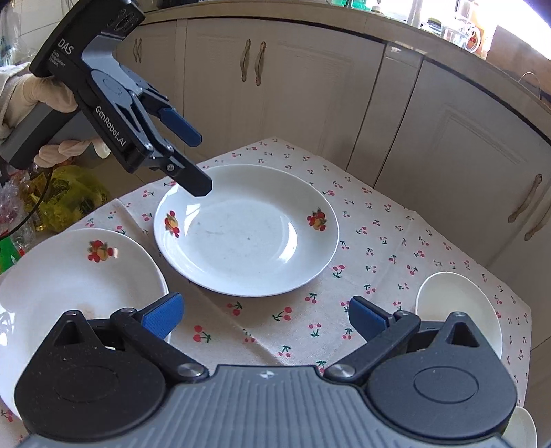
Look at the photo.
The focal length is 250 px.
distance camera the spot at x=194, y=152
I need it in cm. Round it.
I'd estimate 105 cm.

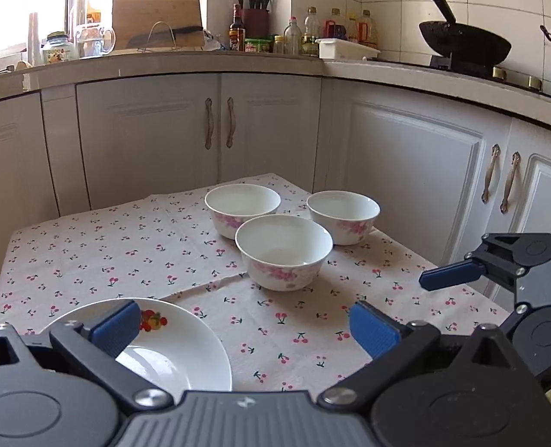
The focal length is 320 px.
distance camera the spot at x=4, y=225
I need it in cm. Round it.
I'd estimate 58 cm.

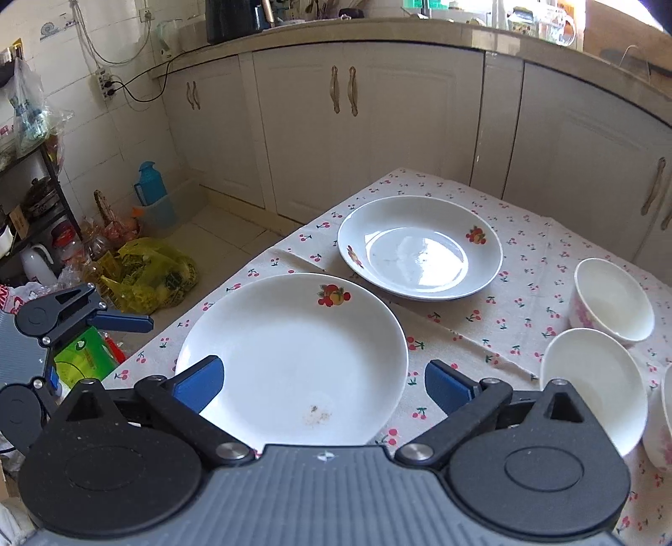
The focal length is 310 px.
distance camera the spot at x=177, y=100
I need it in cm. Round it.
I'd estimate 122 cm.

